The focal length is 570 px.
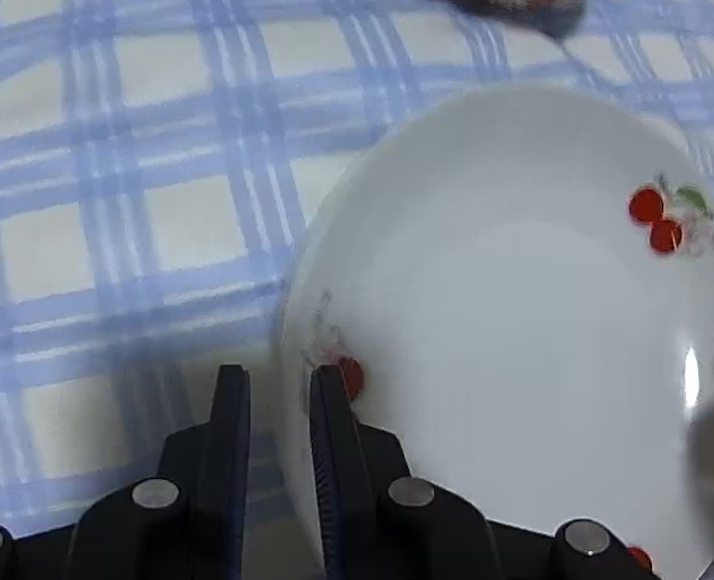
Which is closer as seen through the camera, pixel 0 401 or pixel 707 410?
pixel 0 401

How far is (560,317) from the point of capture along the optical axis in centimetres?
18.7

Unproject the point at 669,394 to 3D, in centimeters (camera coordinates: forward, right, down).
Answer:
(18.9, 11.8, 4.1)

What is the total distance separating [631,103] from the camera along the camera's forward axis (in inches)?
9.26

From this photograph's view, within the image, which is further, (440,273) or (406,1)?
(406,1)

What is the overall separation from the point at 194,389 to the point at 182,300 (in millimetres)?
28

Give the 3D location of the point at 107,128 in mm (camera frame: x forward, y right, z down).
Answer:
(169, -81, -53)

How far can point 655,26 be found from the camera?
0.258 m

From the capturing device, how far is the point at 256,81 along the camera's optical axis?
0.181 meters

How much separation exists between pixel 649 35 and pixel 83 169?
278 millimetres

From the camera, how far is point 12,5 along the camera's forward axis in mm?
175

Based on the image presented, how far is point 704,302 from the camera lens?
7.60 inches

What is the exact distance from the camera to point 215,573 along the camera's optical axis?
2.71 inches

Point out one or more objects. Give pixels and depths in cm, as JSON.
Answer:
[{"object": "cherry plate", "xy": [518, 301], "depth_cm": 18.5}, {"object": "tablecloth", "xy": [101, 190], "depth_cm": 16.9}]

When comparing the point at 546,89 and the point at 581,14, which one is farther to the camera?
the point at 581,14

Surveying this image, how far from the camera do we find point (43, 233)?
0.162 m

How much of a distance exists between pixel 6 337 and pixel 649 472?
22.1cm

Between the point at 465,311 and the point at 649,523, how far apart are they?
10.6 centimetres
